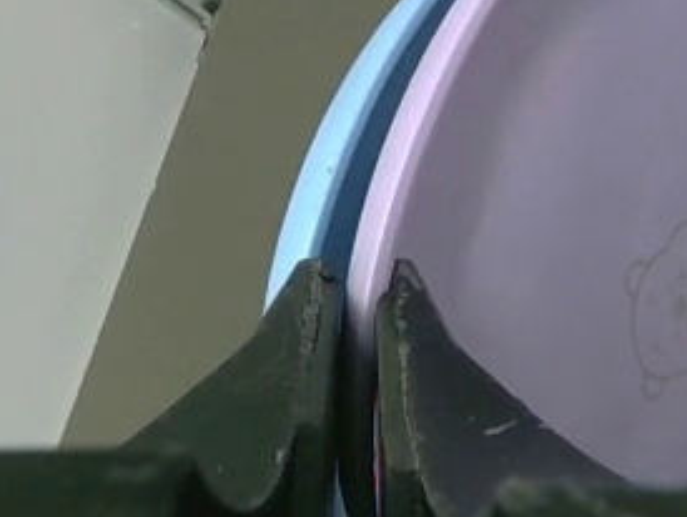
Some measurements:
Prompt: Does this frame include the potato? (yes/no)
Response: no

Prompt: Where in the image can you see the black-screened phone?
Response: I don't see any black-screened phone in this image.

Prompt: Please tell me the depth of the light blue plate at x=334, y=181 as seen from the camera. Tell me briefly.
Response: Roughly 0.144m.

